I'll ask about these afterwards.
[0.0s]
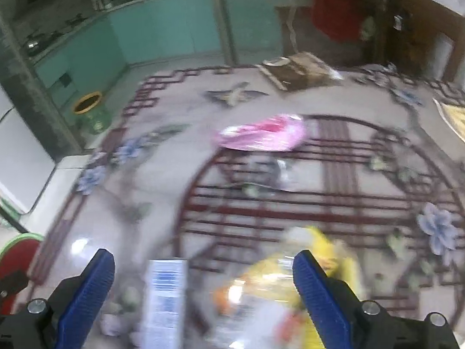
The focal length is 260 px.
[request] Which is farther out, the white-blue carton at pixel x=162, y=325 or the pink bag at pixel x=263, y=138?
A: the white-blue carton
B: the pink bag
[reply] B
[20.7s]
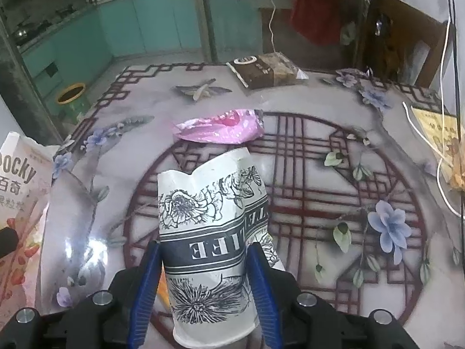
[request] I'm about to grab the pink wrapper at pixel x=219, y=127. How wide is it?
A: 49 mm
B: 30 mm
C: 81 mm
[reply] A
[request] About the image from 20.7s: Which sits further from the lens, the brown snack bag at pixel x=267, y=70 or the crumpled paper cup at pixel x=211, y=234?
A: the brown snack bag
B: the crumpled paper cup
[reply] A
